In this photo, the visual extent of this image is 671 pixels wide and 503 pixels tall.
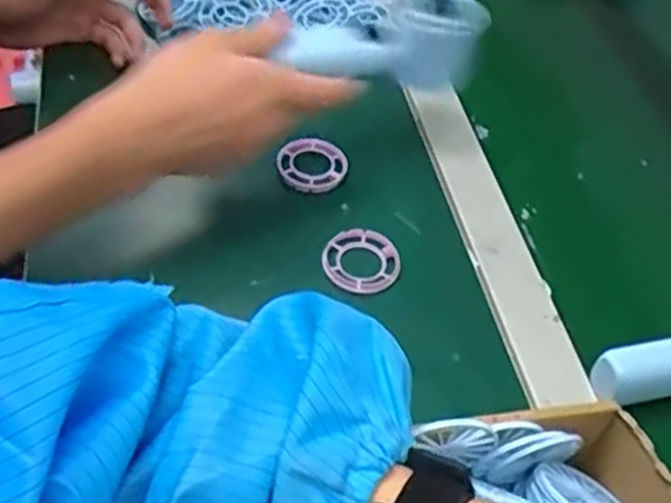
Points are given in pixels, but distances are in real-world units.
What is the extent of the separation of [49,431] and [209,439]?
0.185ft

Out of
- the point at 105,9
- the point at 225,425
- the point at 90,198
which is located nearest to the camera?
the point at 225,425

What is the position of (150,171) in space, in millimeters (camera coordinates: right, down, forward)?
(-116, -51, 500)

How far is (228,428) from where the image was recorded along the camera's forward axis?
276 mm

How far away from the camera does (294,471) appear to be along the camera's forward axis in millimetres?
272

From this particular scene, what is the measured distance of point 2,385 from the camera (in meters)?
0.232

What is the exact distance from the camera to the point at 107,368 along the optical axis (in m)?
0.285

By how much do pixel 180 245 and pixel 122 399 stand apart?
0.329 m

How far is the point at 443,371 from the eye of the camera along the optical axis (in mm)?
493

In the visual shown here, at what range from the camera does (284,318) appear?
32.4 centimetres

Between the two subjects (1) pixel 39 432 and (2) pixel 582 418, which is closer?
(1) pixel 39 432

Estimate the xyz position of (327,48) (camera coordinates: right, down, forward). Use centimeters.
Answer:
(-0.5, -14.2, 55.6)

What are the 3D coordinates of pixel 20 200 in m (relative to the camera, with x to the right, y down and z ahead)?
(-0.183, -0.029, 0.460)

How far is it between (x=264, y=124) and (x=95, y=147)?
0.362 ft

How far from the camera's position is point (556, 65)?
1.258m

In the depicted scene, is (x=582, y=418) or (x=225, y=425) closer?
(x=225, y=425)

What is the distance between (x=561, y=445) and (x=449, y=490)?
0.426ft

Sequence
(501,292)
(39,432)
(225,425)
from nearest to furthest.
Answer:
1. (39,432)
2. (225,425)
3. (501,292)

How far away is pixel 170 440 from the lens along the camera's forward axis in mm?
274

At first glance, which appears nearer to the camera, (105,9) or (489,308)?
(489,308)

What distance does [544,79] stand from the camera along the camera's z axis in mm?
1269

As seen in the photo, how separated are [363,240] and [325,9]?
0.299 m

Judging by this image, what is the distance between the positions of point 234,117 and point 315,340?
23.8 centimetres
